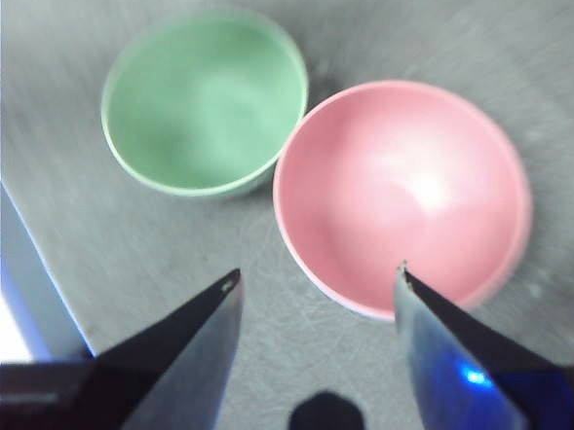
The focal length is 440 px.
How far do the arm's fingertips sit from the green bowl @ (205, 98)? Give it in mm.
308 mm

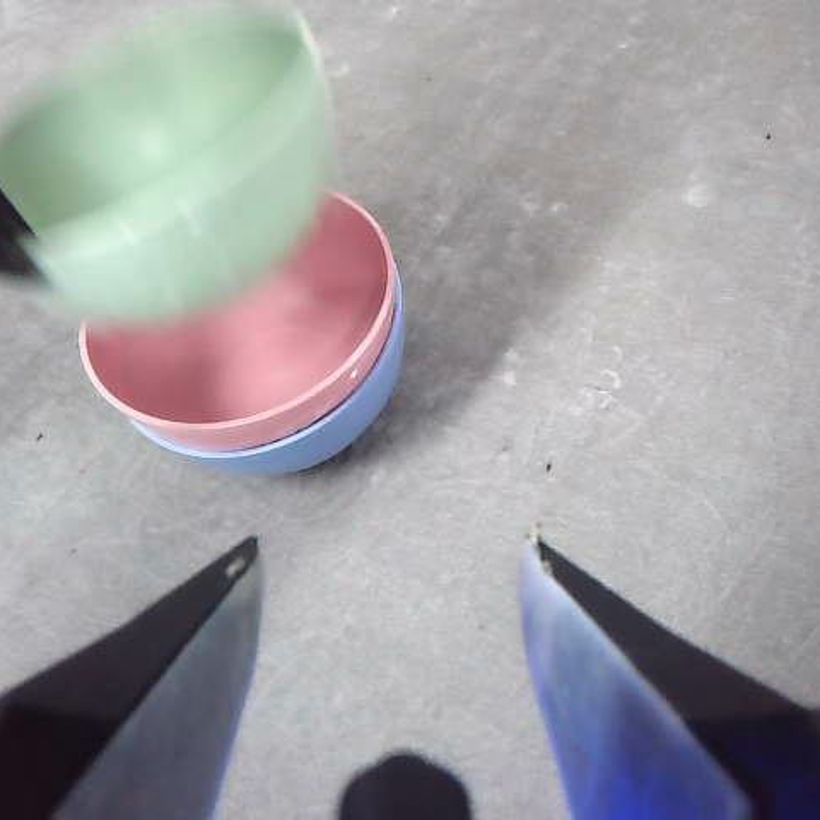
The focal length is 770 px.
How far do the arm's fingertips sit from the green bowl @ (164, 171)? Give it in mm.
251 mm

